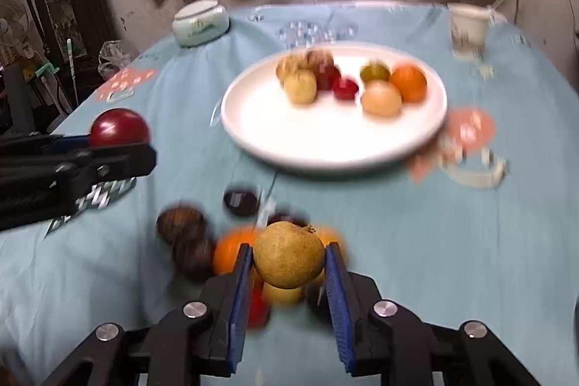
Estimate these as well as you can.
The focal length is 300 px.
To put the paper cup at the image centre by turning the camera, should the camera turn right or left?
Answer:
right
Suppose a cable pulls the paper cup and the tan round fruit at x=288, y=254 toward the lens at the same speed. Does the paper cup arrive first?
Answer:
no
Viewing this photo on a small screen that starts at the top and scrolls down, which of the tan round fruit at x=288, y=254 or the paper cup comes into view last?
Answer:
the tan round fruit
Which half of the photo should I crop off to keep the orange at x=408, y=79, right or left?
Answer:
left
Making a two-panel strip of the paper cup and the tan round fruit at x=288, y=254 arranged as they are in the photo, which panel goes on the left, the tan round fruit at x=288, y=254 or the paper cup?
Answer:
the tan round fruit
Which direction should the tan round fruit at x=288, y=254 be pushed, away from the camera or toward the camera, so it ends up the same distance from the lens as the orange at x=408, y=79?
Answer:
away from the camera
